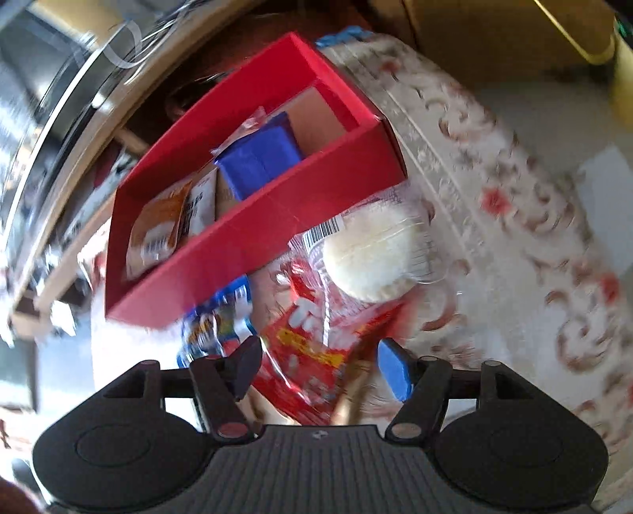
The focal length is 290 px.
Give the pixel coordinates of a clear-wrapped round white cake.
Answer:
(372, 257)

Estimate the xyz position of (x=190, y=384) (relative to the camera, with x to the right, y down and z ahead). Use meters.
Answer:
(-0.041, 0.035, 0.084)

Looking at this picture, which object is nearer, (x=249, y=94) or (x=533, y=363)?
(x=533, y=363)

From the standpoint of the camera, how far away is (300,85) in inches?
10.74

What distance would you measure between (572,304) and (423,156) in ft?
0.486

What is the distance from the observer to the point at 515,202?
16.0 cm

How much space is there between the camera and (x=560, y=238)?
0.465ft

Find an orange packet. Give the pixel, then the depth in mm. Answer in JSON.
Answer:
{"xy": [158, 229], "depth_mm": 259}

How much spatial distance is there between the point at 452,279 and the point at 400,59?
0.739 feet

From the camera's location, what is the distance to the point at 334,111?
246mm

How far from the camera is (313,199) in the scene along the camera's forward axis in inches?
7.21

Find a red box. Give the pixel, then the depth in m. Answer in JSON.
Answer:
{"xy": [253, 237], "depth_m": 0.197}

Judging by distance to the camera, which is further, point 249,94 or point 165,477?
point 249,94

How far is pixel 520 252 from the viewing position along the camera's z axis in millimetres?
154

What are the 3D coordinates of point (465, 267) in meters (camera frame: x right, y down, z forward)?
(0.091, -0.005, 0.169)

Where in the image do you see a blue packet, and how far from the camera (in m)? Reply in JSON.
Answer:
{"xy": [257, 158], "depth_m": 0.228}

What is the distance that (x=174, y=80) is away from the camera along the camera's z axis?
0.332m

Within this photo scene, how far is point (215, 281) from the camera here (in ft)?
0.756

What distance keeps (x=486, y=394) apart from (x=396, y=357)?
44 millimetres

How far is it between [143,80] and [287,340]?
0.329 meters

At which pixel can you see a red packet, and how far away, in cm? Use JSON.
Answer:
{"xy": [313, 356], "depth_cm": 16.9}

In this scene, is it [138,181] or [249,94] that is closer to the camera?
[249,94]
